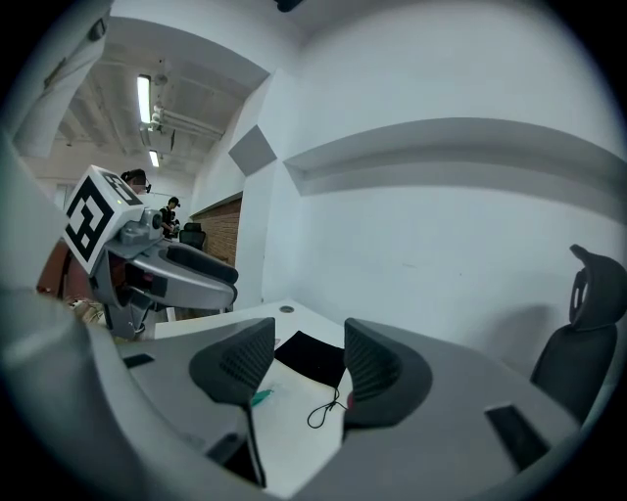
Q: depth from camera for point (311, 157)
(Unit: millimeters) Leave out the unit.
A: 626
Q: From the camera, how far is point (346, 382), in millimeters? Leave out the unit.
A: 281
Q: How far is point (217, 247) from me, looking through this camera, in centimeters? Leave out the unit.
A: 201.3
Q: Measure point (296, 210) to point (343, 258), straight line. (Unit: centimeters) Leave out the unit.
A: 38.1
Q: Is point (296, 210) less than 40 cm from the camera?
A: no
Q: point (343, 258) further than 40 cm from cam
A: yes
